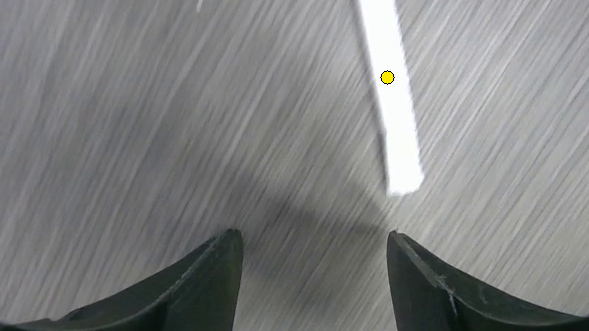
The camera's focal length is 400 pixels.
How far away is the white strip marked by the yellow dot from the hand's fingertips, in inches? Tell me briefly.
Roughly 2.6 inches.
